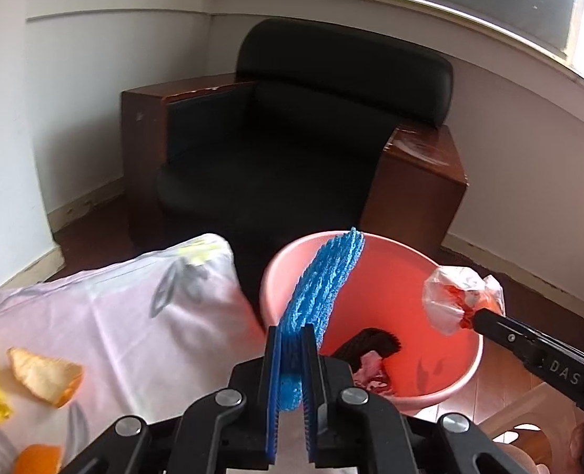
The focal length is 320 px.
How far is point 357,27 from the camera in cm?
105.5

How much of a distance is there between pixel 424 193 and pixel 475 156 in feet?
2.524

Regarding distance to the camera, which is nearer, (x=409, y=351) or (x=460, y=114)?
(x=409, y=351)

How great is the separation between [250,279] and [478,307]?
2.090 feet

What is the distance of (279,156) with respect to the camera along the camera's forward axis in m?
0.971

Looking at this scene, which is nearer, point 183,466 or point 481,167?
point 183,466

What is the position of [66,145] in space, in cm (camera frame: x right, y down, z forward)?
(-84.6, -35.6, 97.0)

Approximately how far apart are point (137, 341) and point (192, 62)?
151.9 centimetres

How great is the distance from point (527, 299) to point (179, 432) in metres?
1.572

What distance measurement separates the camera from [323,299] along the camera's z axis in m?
0.141

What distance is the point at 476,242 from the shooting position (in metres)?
1.307

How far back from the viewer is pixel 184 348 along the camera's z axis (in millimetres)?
254

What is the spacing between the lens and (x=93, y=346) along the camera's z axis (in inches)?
9.14

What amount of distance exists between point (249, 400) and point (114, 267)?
0.892 feet

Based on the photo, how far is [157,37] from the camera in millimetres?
1110

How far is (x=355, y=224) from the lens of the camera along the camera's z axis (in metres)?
0.725

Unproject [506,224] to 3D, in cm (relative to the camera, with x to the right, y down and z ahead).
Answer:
(93.7, -6.9, 119.3)

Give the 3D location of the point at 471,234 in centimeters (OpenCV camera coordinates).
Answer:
(80.6, -2.2, 130.0)

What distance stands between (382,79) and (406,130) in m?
0.301

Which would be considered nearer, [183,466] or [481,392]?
[183,466]

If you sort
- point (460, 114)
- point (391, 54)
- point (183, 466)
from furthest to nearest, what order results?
1. point (460, 114)
2. point (391, 54)
3. point (183, 466)

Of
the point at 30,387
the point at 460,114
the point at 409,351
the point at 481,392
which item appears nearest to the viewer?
the point at 30,387

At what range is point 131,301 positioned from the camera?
0.914ft
